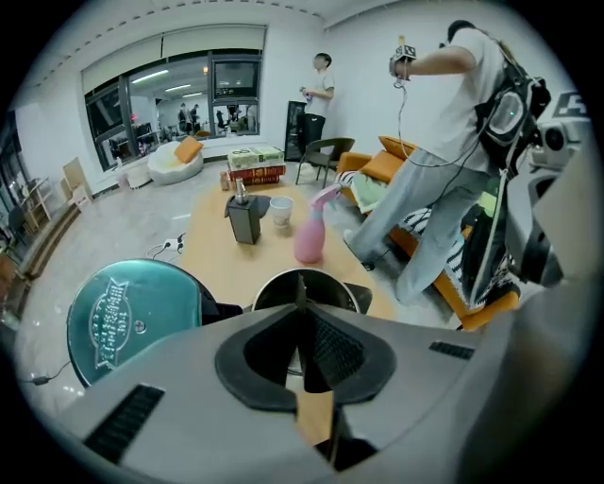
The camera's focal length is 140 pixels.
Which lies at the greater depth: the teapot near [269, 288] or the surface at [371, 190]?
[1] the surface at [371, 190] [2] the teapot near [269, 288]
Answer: 1
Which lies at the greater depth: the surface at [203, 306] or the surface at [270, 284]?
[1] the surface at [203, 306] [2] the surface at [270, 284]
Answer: 2
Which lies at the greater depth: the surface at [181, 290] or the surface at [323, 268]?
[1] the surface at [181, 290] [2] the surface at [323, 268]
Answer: 2
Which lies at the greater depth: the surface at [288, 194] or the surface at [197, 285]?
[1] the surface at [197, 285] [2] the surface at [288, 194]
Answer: 2
